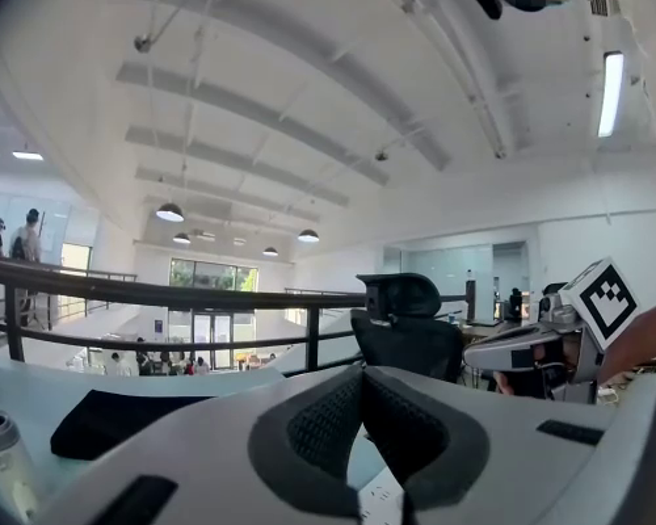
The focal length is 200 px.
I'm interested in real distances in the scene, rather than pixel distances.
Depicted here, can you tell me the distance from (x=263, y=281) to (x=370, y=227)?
12.191 ft

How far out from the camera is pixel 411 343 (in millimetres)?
596

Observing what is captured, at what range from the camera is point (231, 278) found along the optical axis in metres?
5.968

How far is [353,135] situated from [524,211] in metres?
3.242

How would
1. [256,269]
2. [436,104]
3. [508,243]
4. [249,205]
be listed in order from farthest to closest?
1. [256,269]
2. [249,205]
3. [508,243]
4. [436,104]

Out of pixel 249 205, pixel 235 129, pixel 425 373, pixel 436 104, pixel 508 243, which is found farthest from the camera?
pixel 249 205

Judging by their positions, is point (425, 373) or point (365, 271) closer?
point (425, 373)

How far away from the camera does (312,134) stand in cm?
335.5

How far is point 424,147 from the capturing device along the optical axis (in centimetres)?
294.3

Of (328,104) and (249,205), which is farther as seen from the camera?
(249,205)

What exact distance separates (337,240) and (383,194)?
1.886 metres

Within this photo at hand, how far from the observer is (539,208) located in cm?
196.8

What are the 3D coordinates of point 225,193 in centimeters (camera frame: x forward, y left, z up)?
(500.1, 278.9, 182.9)

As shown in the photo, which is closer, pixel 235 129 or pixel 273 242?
pixel 235 129

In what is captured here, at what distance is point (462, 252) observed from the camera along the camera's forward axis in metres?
4.225

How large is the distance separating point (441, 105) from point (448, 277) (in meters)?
3.790

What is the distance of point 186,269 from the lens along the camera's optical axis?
5487 millimetres

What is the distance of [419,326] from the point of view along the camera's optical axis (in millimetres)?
553

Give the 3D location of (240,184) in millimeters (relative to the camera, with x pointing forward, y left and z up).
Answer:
(4861, 2290, 2003)

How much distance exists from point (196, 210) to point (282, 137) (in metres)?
3.484

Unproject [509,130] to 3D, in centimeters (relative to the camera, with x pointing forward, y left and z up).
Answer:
(188.1, -262.4, 204.9)

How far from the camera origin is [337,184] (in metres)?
4.904

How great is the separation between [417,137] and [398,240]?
2.175 m
